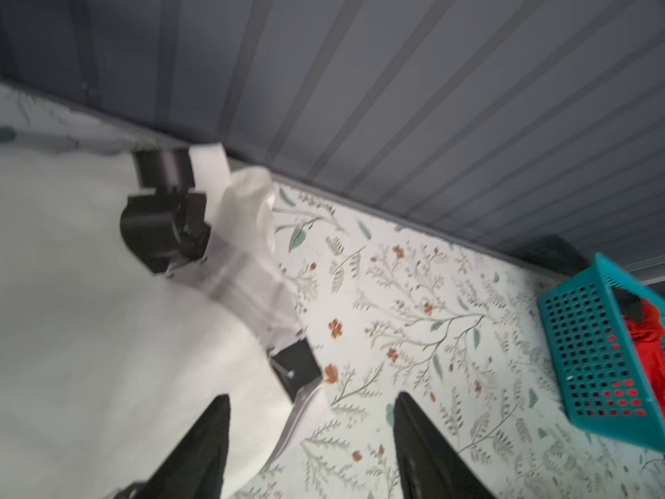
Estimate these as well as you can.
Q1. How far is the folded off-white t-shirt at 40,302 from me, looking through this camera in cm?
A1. 13.1 centimeters or so.

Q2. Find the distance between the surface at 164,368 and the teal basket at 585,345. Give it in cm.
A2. Estimated: 55.1 centimeters.

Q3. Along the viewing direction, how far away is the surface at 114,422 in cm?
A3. About 12.9 centimeters from the camera.

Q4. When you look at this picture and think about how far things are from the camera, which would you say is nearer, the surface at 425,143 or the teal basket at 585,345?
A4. The surface at 425,143 is closer to the camera.

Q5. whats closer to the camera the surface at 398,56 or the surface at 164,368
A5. That's the surface at 164,368.

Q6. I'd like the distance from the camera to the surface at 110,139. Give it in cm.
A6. It's about 22.4 centimeters away.

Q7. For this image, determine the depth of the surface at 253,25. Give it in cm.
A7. About 20.5 centimeters from the camera.

